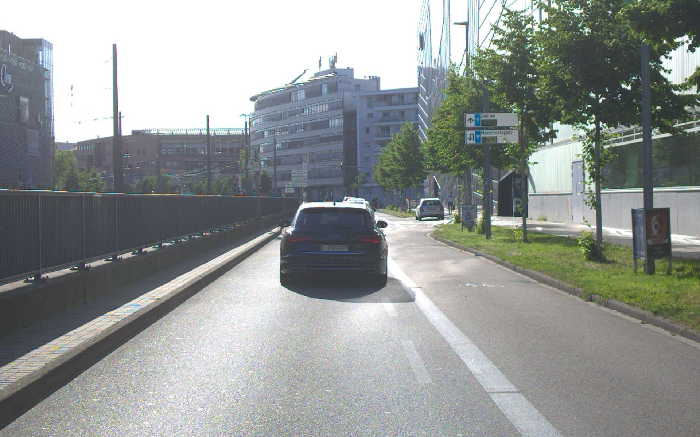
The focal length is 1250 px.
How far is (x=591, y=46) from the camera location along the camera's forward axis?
2584 centimetres

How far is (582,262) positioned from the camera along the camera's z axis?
1051 inches

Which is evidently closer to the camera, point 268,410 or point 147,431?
point 147,431

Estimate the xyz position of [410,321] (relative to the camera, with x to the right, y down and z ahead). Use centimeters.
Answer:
(78, 132, 1549)

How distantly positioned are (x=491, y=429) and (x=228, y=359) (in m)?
4.07

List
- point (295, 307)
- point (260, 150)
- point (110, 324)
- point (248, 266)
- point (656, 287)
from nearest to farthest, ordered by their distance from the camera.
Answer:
point (110, 324) → point (295, 307) → point (656, 287) → point (248, 266) → point (260, 150)

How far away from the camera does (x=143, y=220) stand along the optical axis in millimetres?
20643

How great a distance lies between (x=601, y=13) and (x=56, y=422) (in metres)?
20.2

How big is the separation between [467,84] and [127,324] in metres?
44.0

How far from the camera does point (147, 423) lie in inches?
335

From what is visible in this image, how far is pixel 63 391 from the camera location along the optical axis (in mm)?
9690

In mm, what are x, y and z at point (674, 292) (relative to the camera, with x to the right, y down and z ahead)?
(4821, 1146, 18447)

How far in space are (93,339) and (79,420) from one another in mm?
3498

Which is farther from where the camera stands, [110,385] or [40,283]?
[40,283]

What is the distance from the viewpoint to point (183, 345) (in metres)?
12.8

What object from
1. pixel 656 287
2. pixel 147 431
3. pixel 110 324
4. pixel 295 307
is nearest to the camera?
pixel 147 431

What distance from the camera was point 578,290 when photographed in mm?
20332

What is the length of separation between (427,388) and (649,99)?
16861 mm

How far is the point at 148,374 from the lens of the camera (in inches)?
422

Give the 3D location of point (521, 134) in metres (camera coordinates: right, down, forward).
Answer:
(5.82, -2.66, 41.84)

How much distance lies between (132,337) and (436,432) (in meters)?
5.52

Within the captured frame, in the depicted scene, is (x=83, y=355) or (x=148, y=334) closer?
(x=83, y=355)

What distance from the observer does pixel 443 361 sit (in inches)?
458
